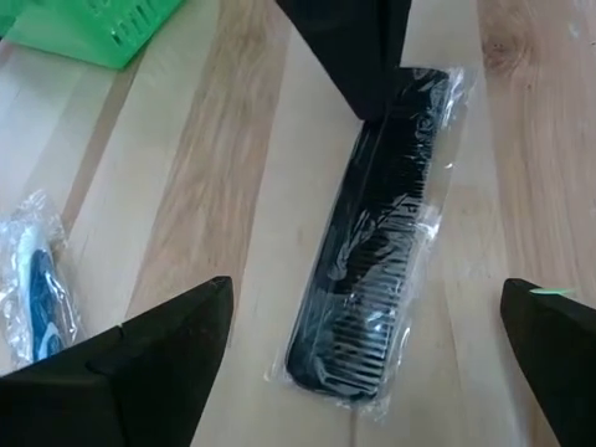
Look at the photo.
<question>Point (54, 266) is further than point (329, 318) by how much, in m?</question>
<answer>0.051 meters</answer>
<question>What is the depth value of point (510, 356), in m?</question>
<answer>0.103 meters</answer>
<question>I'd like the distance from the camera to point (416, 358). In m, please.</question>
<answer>0.112 meters</answer>
